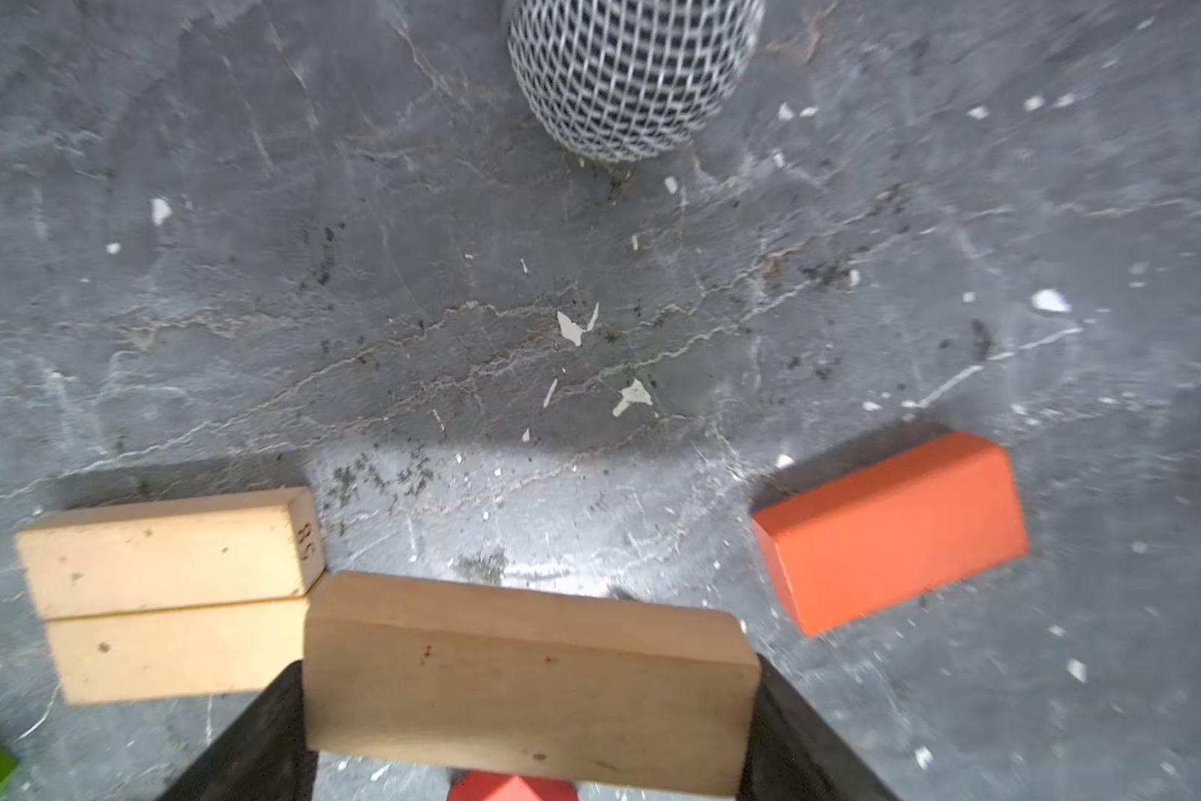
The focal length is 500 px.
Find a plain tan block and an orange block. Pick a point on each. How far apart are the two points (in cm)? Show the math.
Plain tan block: at (504, 680), depth: about 8.2 cm
Orange block: at (909, 524), depth: about 12.8 cm
Gap in the image plane: about 10.2 cm
Depth gap = 12.8 - 8.2 = 4.6 cm
Distance = sqrt(gap in the image plane^2 + depth gap^2) = sqrt(10.2^2 + 4.6^2) = 11.2 cm
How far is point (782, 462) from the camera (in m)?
0.141
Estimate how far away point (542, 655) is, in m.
0.081
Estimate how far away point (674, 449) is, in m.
0.141
